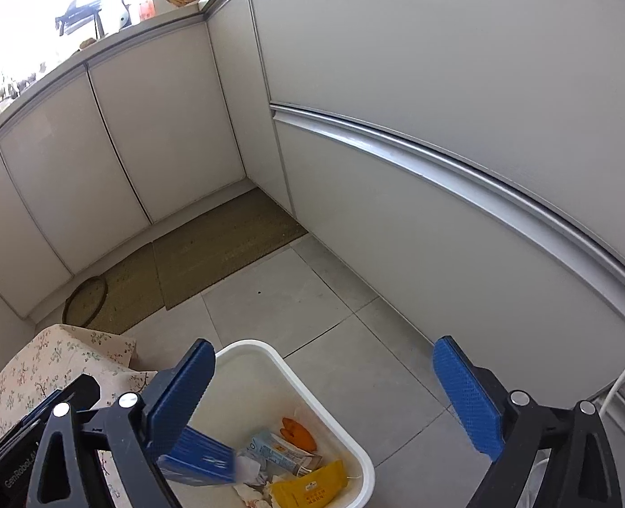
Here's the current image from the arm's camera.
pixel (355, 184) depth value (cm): 41.9
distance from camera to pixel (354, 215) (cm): 46.6
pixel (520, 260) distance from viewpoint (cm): 21.4
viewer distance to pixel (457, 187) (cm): 25.2
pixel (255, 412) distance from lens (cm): 37.8
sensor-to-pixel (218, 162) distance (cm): 91.1
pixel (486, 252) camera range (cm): 25.2
